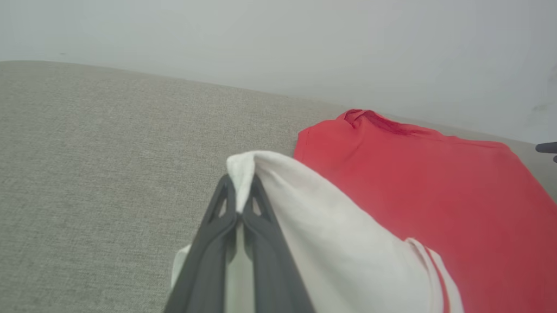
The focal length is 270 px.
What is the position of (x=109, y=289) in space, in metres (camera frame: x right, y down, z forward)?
(-0.102, 0.081, 0.149)

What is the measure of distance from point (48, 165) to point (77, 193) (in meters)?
0.048

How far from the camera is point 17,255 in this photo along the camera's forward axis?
0.487 feet

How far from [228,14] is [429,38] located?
0.410 m

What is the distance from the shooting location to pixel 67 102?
28.2 cm

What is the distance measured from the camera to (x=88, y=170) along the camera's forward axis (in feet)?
0.697

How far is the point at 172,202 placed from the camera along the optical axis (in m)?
0.207

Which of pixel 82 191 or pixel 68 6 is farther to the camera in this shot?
pixel 68 6

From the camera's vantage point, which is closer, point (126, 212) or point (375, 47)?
point (126, 212)

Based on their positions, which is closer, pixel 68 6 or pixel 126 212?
pixel 126 212

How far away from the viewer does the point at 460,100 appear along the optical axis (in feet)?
2.205

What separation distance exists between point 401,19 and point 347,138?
14.29 inches

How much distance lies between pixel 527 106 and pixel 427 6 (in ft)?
1.319

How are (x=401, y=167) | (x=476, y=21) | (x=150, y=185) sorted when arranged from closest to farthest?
(x=150, y=185) → (x=401, y=167) → (x=476, y=21)

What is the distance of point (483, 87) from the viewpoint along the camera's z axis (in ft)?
2.140

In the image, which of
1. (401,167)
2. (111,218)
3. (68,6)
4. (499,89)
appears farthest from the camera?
(499,89)

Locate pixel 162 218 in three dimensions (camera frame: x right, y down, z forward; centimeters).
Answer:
(-8.8, 4.7, 19.4)

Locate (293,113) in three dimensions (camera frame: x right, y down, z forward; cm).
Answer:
(2.0, -6.1, 37.9)

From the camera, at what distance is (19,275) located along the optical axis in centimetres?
14.1

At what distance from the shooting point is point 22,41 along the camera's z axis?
508 millimetres

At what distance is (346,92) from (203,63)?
32.8 cm

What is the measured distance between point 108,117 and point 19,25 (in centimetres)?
47.3

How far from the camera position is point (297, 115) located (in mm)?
376
